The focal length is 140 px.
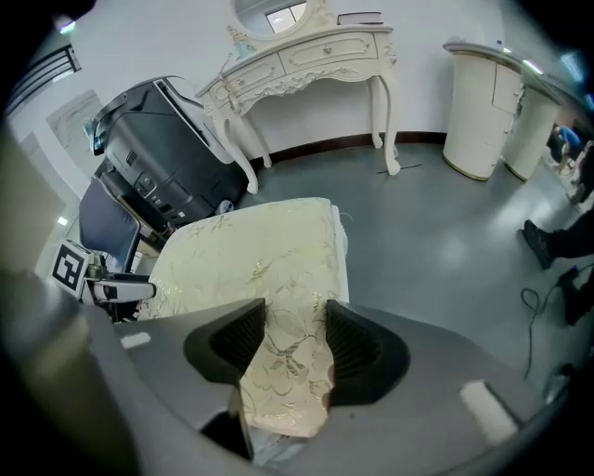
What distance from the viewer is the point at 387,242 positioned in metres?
0.521

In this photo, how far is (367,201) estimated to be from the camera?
67.2cm

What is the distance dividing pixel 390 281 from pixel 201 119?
1360 mm

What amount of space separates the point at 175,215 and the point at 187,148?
17.90 inches

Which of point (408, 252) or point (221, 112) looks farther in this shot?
point (221, 112)

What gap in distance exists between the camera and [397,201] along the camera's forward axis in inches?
24.05

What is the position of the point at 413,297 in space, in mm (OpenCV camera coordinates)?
(396, 226, 377)

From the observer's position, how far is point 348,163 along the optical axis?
0.906 meters

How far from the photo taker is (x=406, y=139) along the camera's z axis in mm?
846

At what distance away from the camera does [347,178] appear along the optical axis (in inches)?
32.06

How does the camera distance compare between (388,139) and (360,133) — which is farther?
(360,133)

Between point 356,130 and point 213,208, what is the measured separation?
118.9cm

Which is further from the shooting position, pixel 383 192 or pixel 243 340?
pixel 383 192

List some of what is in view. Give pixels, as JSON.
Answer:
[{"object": "floor", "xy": [445, 222]}, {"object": "dressing table", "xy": [307, 56]}]

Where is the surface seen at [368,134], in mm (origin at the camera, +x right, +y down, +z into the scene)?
(546, -760, 907)

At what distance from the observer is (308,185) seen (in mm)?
887

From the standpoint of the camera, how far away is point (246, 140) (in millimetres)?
1086

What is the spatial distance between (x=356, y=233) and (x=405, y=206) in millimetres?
289
